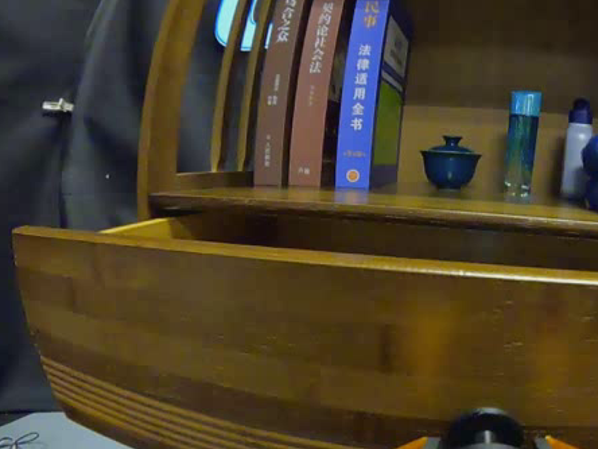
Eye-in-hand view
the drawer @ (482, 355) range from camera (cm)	12.1
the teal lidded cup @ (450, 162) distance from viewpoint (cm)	47.6
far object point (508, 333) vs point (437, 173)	point (437, 173)
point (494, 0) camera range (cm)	52.5
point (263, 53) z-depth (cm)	47.1
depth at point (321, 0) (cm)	45.3
